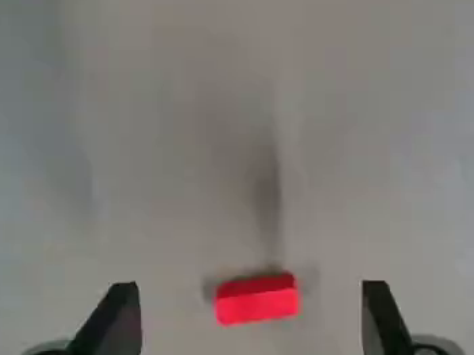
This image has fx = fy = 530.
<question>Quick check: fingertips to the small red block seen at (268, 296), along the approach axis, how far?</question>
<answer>Approx. 1.6 in.</answer>
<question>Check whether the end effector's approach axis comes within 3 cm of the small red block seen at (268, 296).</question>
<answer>Yes.</answer>
